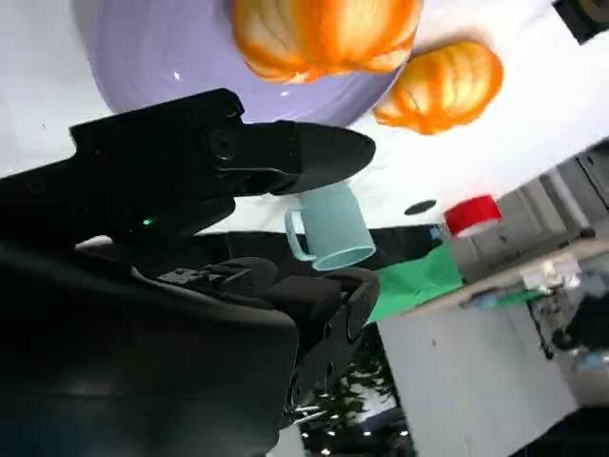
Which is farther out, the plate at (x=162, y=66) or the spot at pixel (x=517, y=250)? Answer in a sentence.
Of the pair the plate at (x=162, y=66) and the spot at pixel (x=517, y=250), the one farther out is the spot at pixel (x=517, y=250).
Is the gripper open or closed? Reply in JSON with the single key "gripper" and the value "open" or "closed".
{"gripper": "open"}
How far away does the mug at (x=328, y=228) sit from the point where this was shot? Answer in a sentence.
Relative to the camera, the mug at (x=328, y=228) sits at a depth of 0.438 m.
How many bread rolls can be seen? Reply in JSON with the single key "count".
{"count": 2}
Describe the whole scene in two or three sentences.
A black robot gripper reaches in from the left over a white tabletop, in a view that is tilted on its side. Near it are a purple dish, golden-brown bread, a pale blue-green mug, a red round object and something bright green. The background looks like a room with more work surfaces and assorted clutter.
